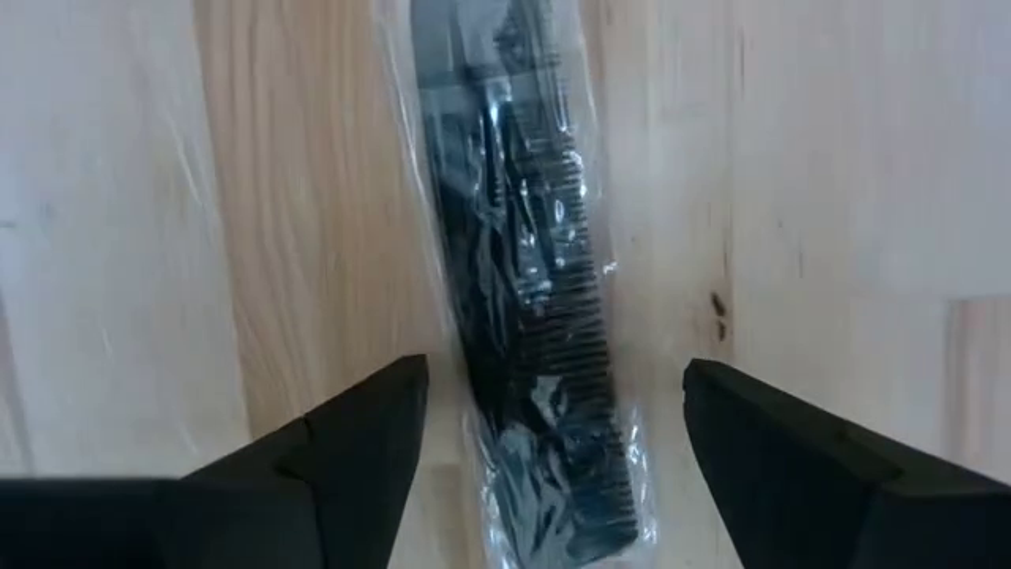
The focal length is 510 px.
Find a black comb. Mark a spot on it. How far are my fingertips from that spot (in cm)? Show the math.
Where the fingertips would meet: pixel (555, 374), depth ≈ 10.9 cm
Black comb: pixel (503, 158), depth ≈ 9.3 cm
Forward = object depth − fingertip depth = 9.3 − 10.9 = -1.6 cm
Right of the fingertips ≈ -1.1 cm
Down from the fingertips ≈ -4.2 cm
Total distance = √(forward² + right² + down²) = √((-1.6)² + (-1.1)² + (-4.2)²) = 4.6 cm
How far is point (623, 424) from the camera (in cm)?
10.3
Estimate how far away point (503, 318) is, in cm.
9.7
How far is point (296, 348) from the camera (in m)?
0.096
